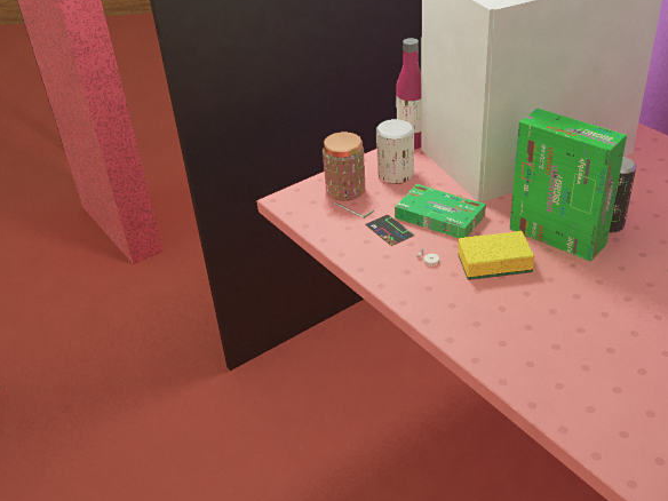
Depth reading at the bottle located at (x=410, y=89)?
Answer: around 5 feet
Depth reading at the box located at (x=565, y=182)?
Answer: around 4 feet
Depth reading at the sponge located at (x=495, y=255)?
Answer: around 4 feet
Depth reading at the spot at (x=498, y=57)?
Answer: around 4 feet
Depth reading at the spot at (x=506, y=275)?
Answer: around 4 feet
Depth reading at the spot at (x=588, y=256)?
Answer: around 4 feet
